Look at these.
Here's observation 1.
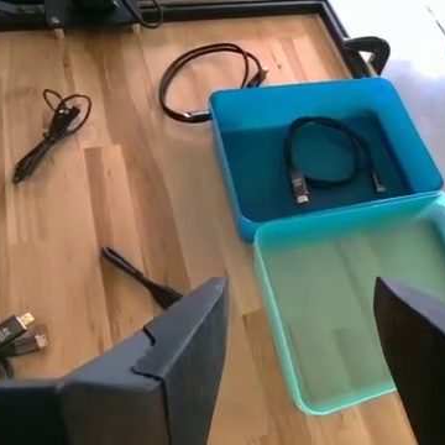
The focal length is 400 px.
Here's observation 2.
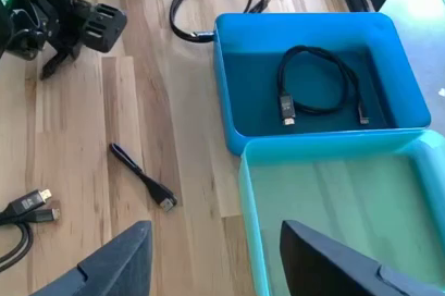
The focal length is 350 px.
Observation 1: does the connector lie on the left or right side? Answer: left
